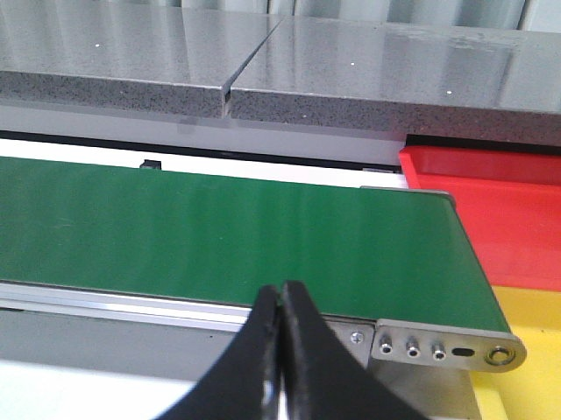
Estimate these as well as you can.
Q1. Robot, how far forward along the gripper's pointing direction is the red tray at pixel (500, 209) from your fingertips? Roughly is fine.
A1. 35 cm

Q2. How far are the fingers' ends from the yellow tray at pixel (535, 315)? Roughly is fine.
A2. 29 cm

Q3. The red tray at pixel (500, 209) — left of the gripper or not? Reply YES or NO.
A3. NO

